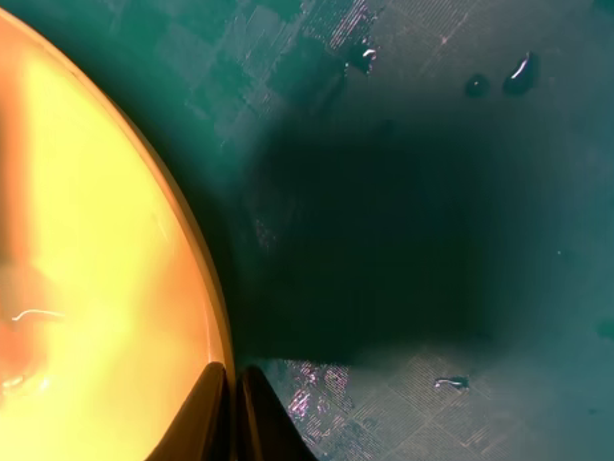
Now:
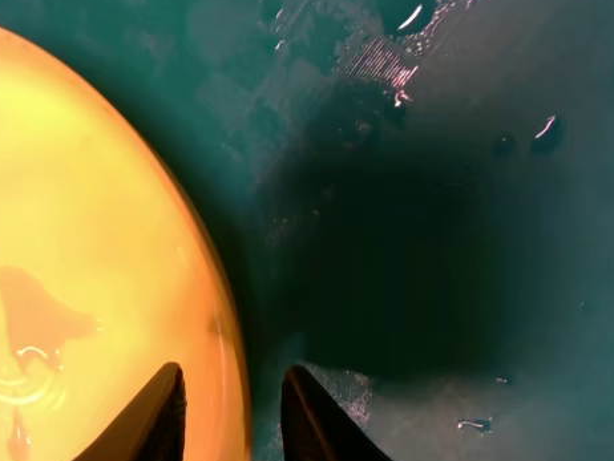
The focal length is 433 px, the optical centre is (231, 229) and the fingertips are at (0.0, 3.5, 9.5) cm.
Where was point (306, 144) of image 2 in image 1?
[271, 96]
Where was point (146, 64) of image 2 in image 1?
[103, 18]
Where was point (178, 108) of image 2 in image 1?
[138, 65]
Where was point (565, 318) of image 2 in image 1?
[544, 269]
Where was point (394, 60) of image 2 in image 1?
[358, 2]
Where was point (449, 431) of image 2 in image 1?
[427, 390]
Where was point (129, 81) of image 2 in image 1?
[88, 39]
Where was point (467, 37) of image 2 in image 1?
out of view
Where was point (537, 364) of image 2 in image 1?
[515, 319]
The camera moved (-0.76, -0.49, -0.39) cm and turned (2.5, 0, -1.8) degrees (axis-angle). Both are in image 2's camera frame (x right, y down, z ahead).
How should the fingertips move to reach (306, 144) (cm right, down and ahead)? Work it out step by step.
In image 1: (271, 96)
Lens distortion: small
With the camera's turn undone = (271, 96) rotated by (-2.5, 0, 1.8) degrees = (274, 118)
Disparity in x = 274 - 306 = -32 px
Pixels from centre = 274 - 231 = 43 px
Depth = (focal length × move right - pixels from centre × move ahead) / disparity = (433 × (-0.76) - 43 × (-0.39)) / (-32) = (-329.08 - (-16.77)) / (-32) = -312.31 / (-32) = 9.8 cm
Right of the camera = (x - centre x) × depth / focal length = (306 - 231) × 9.8 / 433 = 1.7 cm
Down from the camera = (y - centre y) × depth / focal length = (144 - 229) × 9.8 / 433 = -1.9 cm
From the fingertips = (right, down, depth) - fingertips = (1.7, -1.9, 9.8) - (0.0, 3.5, 9.5) = (1.7, -5.4, 0.3) cm
If I closed now, would that point be between the fingertips? no
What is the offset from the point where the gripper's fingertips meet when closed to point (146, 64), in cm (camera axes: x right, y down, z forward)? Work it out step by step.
In image 1: (103, 18)
Lens distortion: small
With the camera's turn undone = (103, 18) rotated by (-2.5, 0, 1.8) degrees = (112, 37)
Disparity in x = 112 - 146 = -34 px
Pixels from centre = 112 - 231 = -119 px
Depth = (focal length × move right - pixels from centre × move ahead) / disparity = (433 × (-0.76) - (-119) × (-0.39)) / (-34) = (-329.08 - 46.41) / (-34) = -375.49 / (-34) = 11.0 cm
Right of the camera = (x - centre x) × depth / focal length = (146 - 231) × 11.0 / 433 = -2.2 cm
Down from the camera = (y - centre y) × depth / focal length = (64 - 229) × 11.0 / 433 = -4.2 cm
From the fingertips = (right, down, depth) - fingertips = (-2.2, -4.2, 11.0) - (0.0, 3.5, 9.5) = (-2.2, -7.7, 1.5) cm
If I closed now, would that point be between the fingertips? no
